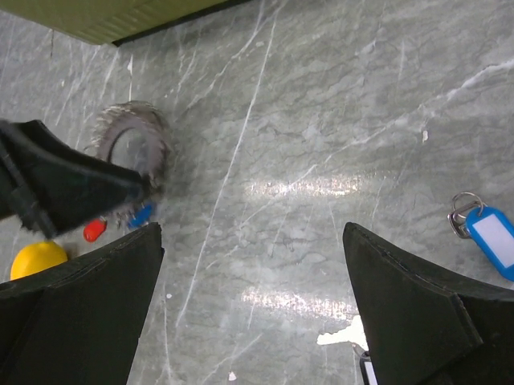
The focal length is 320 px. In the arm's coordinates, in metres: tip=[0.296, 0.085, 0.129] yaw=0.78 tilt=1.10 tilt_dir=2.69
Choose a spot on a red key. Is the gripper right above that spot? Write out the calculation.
Red key: pixel (95, 230)
Going straight down, the gripper lands at: (340, 230)
Offset right in the image ≈ -0.330 m
Offset up in the image ≈ -0.002 m
Image right, in the arm's axes = (cos(yaw), sin(yaw)) = (cos(0.78), sin(0.78)) = (0.711, 0.703)
Image up, in the arm's axes = (-sin(yaw), cos(yaw)) = (-0.703, 0.711)
Move = offset right × image right + offset up × image up = -0.330 × (0.711, 0.703) + (-0.002) × (-0.703, 0.711) = (-0.233, -0.233) m
Target = tip + move = (0.296, 0.085) + (-0.233, -0.233) = (0.063, -0.148) m
Distance to move = √((-0.233)² + (-0.233)²) = 0.330 m
Lined up (within 0.02 m)? 0.330 ≥ 0.02, so no
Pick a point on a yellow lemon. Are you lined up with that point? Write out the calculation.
Yellow lemon: pixel (35, 261)
Going straight down, the gripper lands at: (340, 230)
Offset right in the image ≈ -0.390 m
Offset up in the image ≈ -0.043 m
Image right, in the arm's axes = (cos(yaw), sin(yaw)) = (cos(0.78), sin(0.78)) = (0.711, 0.703)
Image up, in the arm's axes = (-sin(yaw), cos(yaw)) = (-0.703, 0.711)
Move = offset right × image right + offset up × image up = -0.390 × (0.711, 0.703) + (-0.043) × (-0.703, 0.711) = (-0.247, -0.305) m
Target = tip + move = (0.296, 0.085) + (-0.247, -0.305) = (0.049, -0.220) m
Distance to move = √((-0.247)² + (-0.305)²) = 0.392 m
Lined up (within 0.02 m)? 0.392 ≥ 0.02, so no
